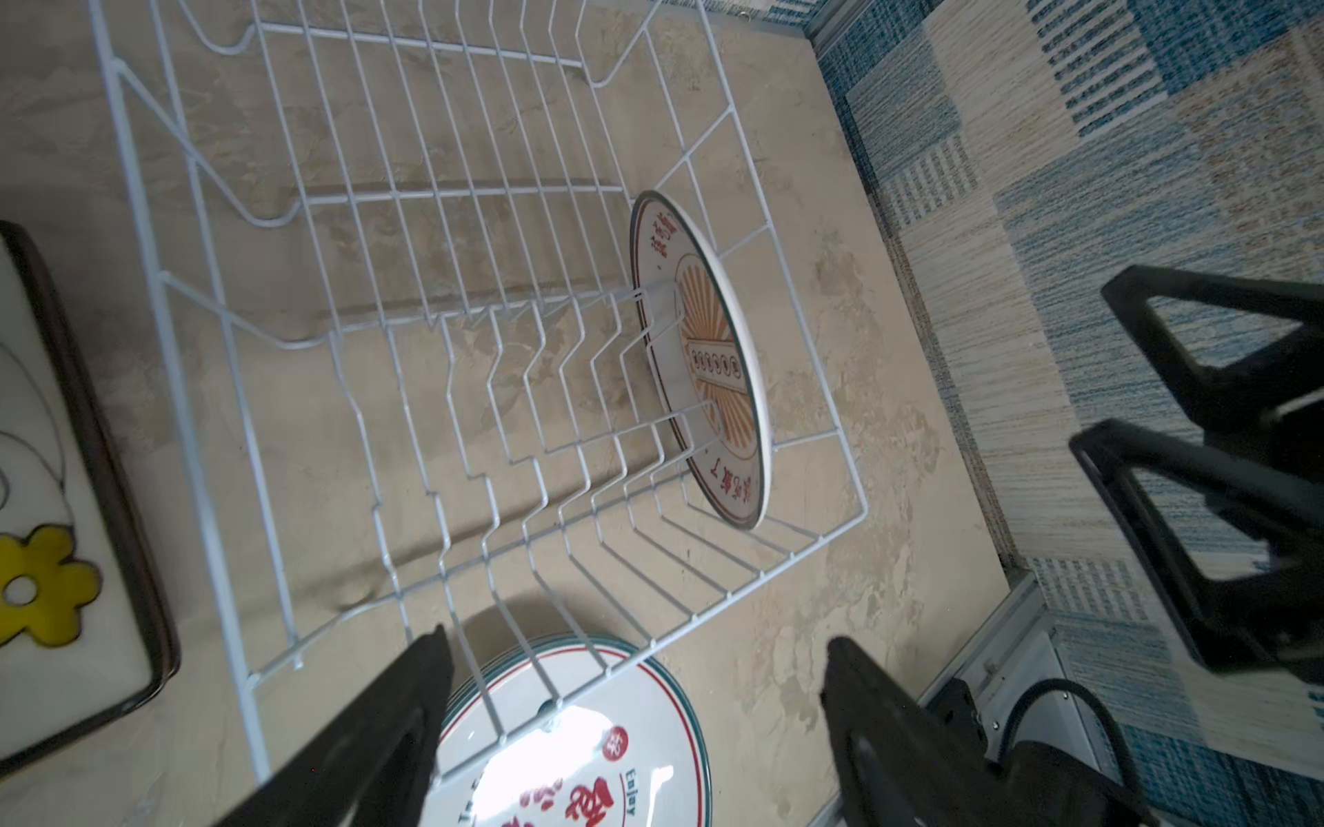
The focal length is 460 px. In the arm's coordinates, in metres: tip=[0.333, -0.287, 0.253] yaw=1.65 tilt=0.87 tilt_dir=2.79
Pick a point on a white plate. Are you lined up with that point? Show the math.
White plate: at (705, 360)
Going straight down, the gripper lands at: (466, 590)
Error right in the image ≈ 0.122 m
Error up in the image ≈ 0.133 m
Image right, in the arm's axes = (cos(yaw), sin(yaw)) = (cos(1.65), sin(1.65)) = (-0.079, 0.997)
Image up, in the arm's axes = (-sin(yaw), cos(yaw)) = (-0.997, -0.079)
Move = error right × image right + error up × image up = 0.122 × (-0.079, 0.997) + 0.133 × (-0.997, -0.079) = (-0.142, 0.111) m
Goal = tip + move = (0.333, -0.287) + (-0.142, 0.111) = (0.191, -0.176) m
Distance to move = √((-0.142)² + 0.111²) = 0.180 m
Lined up (within 0.02 m)? 0.180 ≥ 0.02, so no
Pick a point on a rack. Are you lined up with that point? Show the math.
Rack: at (383, 242)
Going straight down, the gripper lands at: (466, 590)
Error right in the image ≈ -0.075 m
Error up in the image ≈ 0.210 m
Image right, in the arm's axes = (cos(yaw), sin(yaw)) = (cos(1.65), sin(1.65)) = (-0.079, 0.997)
Image up, in the arm's axes = (-sin(yaw), cos(yaw)) = (-0.997, -0.079)
Move = error right × image right + error up × image up = -0.075 × (-0.079, 0.997) + 0.210 × (-0.997, -0.079) = (-0.203, -0.091) m
Goal = tip + move = (0.333, -0.287) + (-0.203, -0.091) = (0.130, -0.378) m
Distance to move = √((-0.203)² + (-0.091)²) = 0.222 m
Lined up (within 0.02 m)? 0.222 ≥ 0.02, so no
